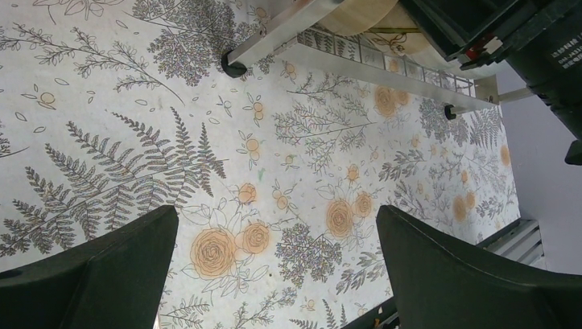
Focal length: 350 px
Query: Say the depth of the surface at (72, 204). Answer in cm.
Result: Around 22.0 cm.
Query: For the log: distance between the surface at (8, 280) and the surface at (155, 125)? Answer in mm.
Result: 206 mm or so.
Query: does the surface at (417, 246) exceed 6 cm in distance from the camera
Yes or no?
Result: Yes
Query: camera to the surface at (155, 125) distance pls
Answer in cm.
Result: The surface at (155, 125) sits about 25.9 cm away.
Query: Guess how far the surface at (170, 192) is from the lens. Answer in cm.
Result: Its depth is about 26.0 cm.
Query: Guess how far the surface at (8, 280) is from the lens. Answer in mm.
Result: 65 mm.
